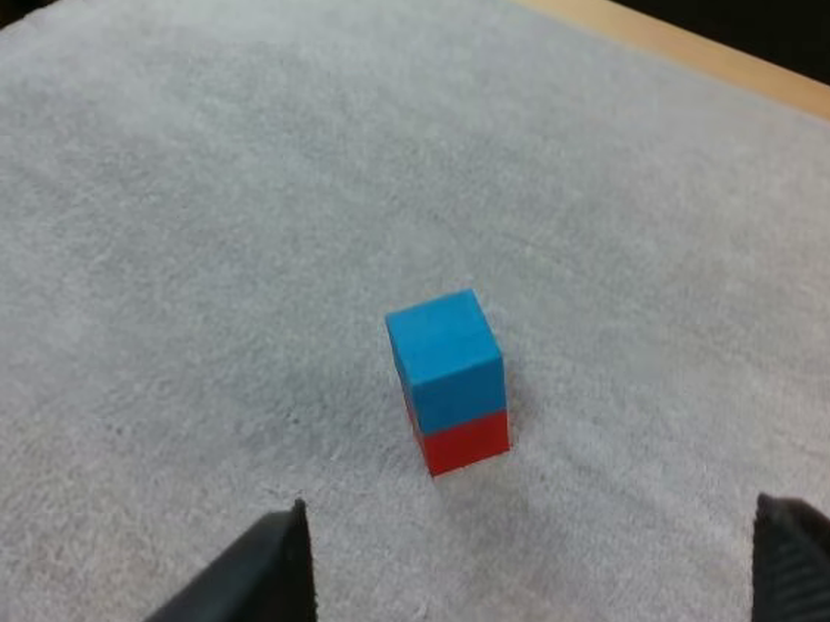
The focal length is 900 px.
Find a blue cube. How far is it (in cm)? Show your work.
Position in the image: (447, 355)
Edges: (429, 301), (468, 420)
Size in pixels = sqrt((468 - 429)^2 + (420 - 301)^2) = 125 px
Physical size: about 5.4 cm
Depth = focal length * physical size / size in pixels = 900 * 5.4 / 125 = 38.9 cm
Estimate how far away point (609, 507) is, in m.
0.405
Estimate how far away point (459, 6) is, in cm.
67.4
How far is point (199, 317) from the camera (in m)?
0.484
